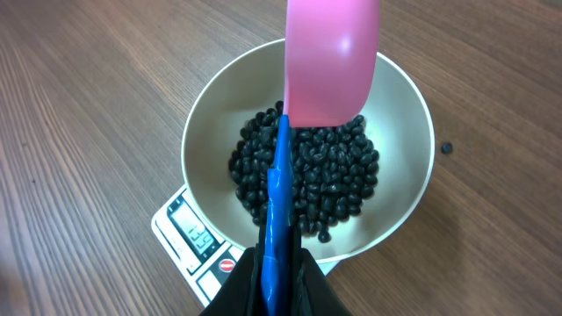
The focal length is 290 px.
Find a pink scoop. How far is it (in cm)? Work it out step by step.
Location: (332, 25)
Endpoints: (285, 62), (374, 64)
Apparent size = sqrt((374 - 285)^2 + (64 - 62)^2) = 89 px
True size: about 3.7 cm
Distance = focal length * true size / apparent size = 290 * 3.7 / 89 = 12.1 cm
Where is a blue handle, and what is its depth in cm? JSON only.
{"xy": [279, 175], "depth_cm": 9.4}
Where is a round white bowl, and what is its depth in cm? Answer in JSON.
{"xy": [242, 91], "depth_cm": 24.4}
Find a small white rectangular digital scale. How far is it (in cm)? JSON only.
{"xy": [204, 254], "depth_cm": 25.6}
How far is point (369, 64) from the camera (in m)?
0.119
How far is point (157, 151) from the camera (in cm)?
32.8
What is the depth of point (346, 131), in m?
0.240
